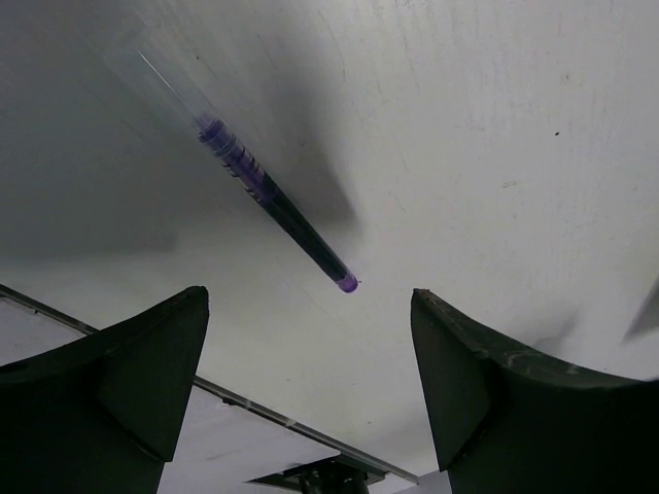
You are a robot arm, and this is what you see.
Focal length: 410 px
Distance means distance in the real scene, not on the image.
Query: Measure the straight-line distance from the spot at (170, 19) to the spot at (439, 138).
Result: 9.8 cm
Query: The spot at (170, 19) is less than 14 cm from camera, true? Write 1 for yes and 0 for no.
Result: 1
Query: camera to the spot at (35, 222) distance pls
Result: 14.1 cm
Query: Check: the spot at (439, 138) nearer than 40 cm to camera? Write 1 for yes and 0 for no.
Result: 1
Query: What's the range from the camera to the spot at (293, 147)?
Result: 14.1 cm
Query: i need the depth for the spot at (351, 447)
Result: 45.6 cm
Query: Checking: how far is the spot at (149, 271) from my camera right now?
Result: 17.1 cm
